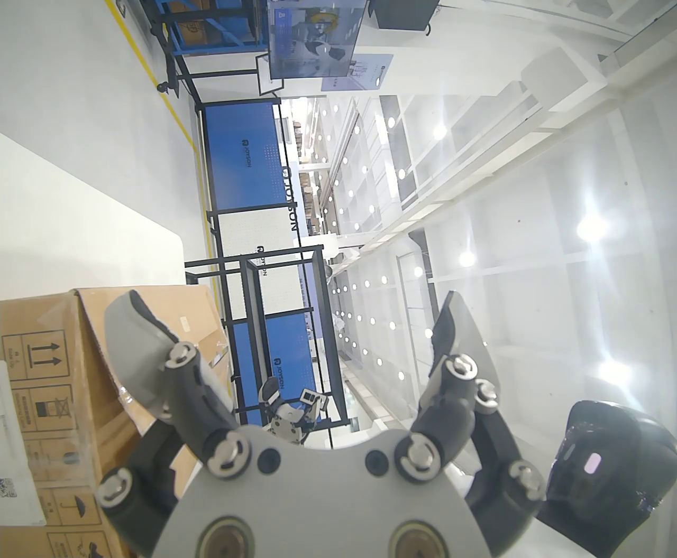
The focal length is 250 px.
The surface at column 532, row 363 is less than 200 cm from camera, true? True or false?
false

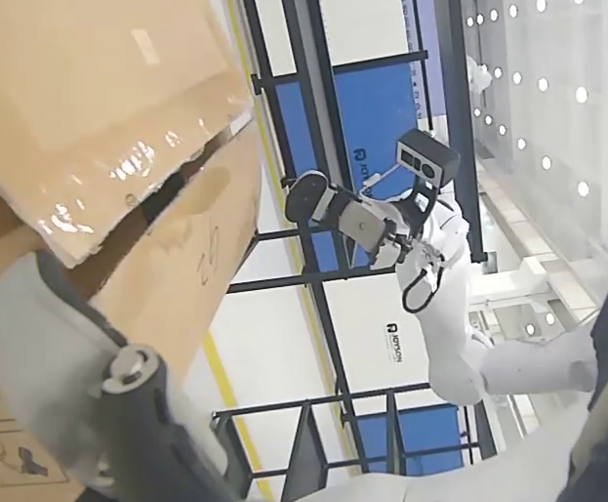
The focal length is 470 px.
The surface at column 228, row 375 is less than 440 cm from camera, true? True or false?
true

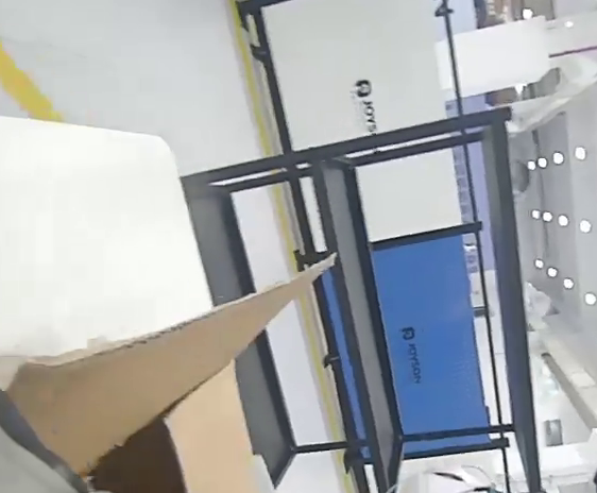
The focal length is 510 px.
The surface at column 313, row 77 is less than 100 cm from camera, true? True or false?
false

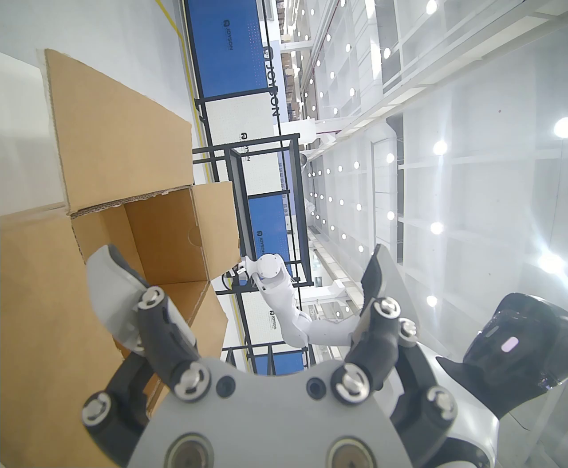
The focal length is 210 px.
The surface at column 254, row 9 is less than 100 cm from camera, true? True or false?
false

